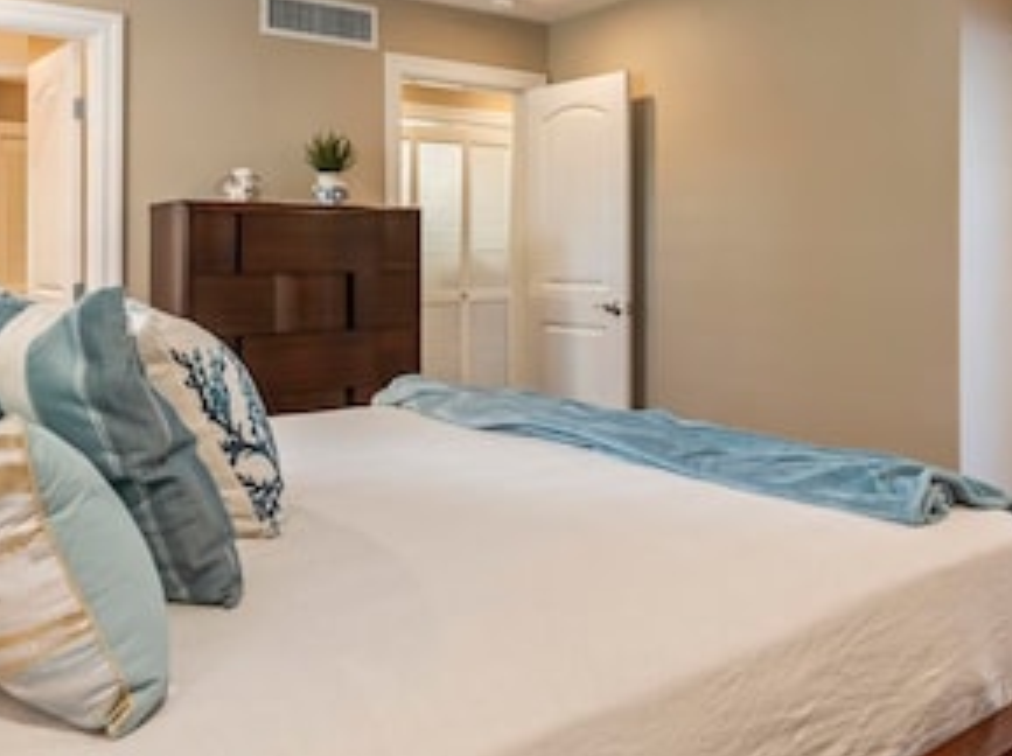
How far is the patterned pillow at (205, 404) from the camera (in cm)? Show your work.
Opposite edges: (140, 300), (273, 537)
True span ≈ 42.3 cm
Span in pixels = √((273 − 140)² + (537 − 300)²) = 272 px
Focal length ≈ 1020 px
Depth = focal length × true span ÷ span in pixels = 1020 × 42.3 ÷ 272 = 158.6 cm
